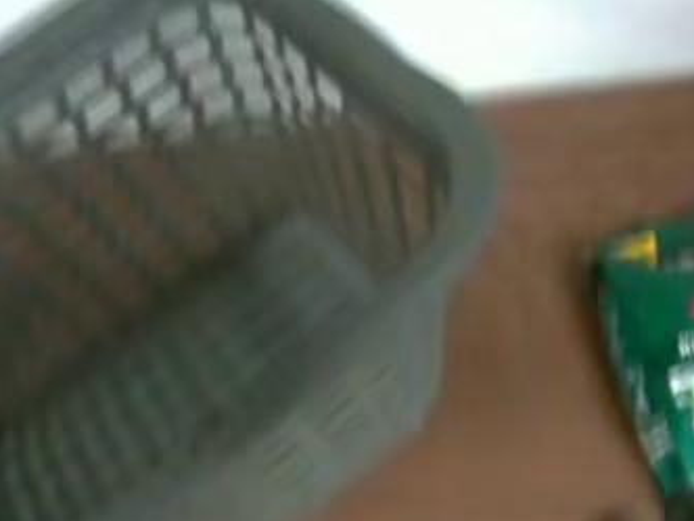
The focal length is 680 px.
the point at (483, 417) depth from viewpoint: 0.51 meters
the point at (419, 513) depth from viewpoint: 0.49 meters
estimated 3D distance, the point at (621, 204) to the point at (544, 74): 0.15 meters
true distance the point at (483, 417) to the point at (504, 86): 0.32 meters
the point at (674, 344) vs the point at (544, 74) nearer: the point at (674, 344)
the point at (619, 461) distance to camera: 0.47 meters
depth to the point at (504, 86): 0.66 meters
